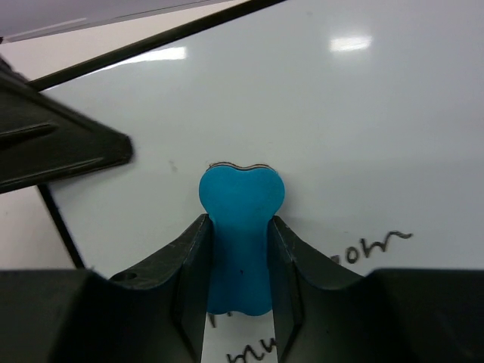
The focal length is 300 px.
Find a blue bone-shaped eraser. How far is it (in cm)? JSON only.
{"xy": [240, 198], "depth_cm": 13.3}
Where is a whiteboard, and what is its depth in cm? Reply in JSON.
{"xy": [355, 96], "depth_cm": 14.6}
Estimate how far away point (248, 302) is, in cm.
13.8
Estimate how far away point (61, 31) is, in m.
0.501
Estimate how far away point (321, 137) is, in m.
0.150
